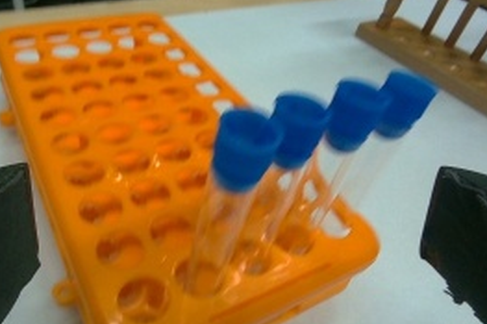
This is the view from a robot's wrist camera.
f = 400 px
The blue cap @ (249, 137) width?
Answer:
1.4 cm
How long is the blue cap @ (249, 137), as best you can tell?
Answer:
2.1 cm
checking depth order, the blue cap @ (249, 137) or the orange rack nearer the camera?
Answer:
the blue cap
